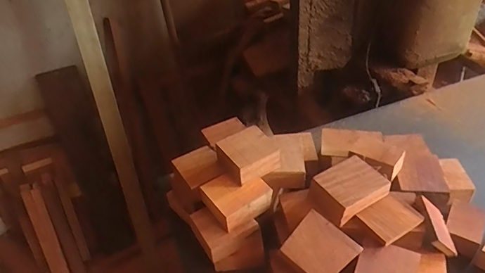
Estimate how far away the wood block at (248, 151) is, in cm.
45.1
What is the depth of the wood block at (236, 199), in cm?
43.8
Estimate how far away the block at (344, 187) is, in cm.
43.5
